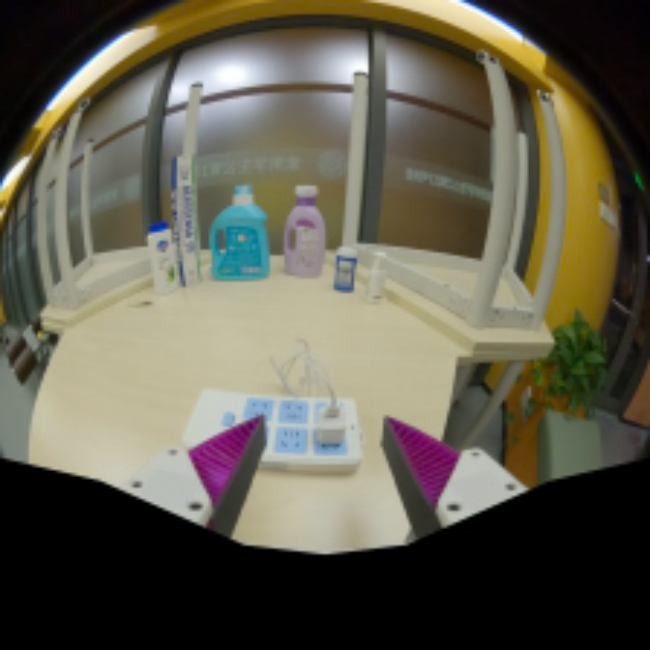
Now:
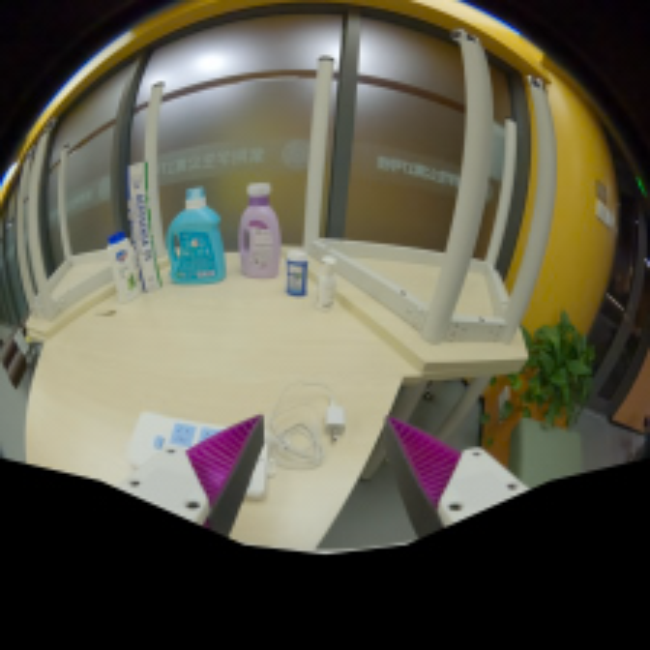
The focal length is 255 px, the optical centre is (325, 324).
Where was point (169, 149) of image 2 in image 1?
[203, 152]
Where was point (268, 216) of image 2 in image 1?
[315, 216]
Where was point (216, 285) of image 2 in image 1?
[260, 282]
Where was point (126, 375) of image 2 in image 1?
[173, 359]
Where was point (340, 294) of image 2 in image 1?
[387, 289]
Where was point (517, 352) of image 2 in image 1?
[546, 338]
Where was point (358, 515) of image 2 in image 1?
hidden
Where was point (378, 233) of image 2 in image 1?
[407, 241]
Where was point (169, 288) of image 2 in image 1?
[210, 283]
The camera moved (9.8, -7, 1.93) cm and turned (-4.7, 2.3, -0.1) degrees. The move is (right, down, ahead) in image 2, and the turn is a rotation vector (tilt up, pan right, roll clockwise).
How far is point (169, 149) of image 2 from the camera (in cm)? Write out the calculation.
Match in image 1: (203, 152)
Lens distortion: too large to triangulate
Estimated depth ≈ 70.2 cm
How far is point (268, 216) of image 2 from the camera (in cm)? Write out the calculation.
Match in image 1: (315, 216)
Lens distortion: too large to triangulate
Estimated depth ≈ 62.7 cm
